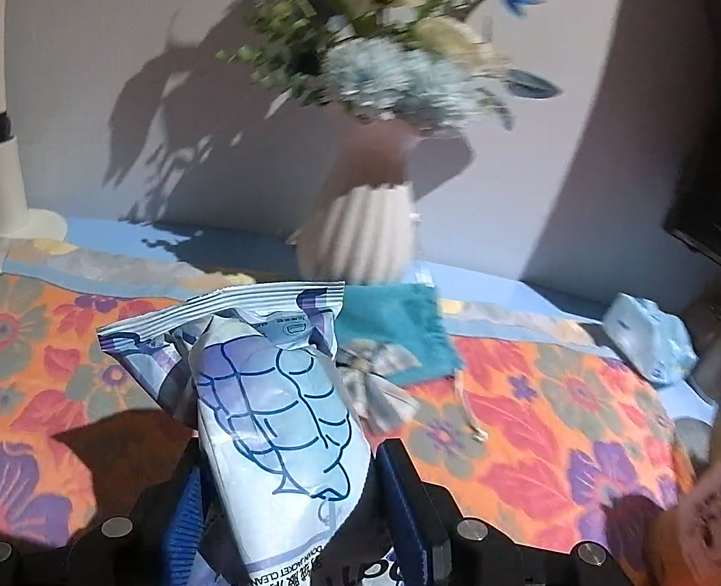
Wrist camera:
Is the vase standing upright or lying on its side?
Standing upright
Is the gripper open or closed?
The gripper is closed around a printed packet.
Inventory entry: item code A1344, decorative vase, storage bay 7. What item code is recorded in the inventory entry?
A1344
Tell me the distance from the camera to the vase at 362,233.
roughly 30.3 centimeters
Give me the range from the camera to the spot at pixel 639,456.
roughly 29.5 centimeters
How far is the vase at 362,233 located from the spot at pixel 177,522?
roughly 25.2 centimeters
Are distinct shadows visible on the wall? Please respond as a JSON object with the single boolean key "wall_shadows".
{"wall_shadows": true}
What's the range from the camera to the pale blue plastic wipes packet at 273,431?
roughly 10.1 centimeters
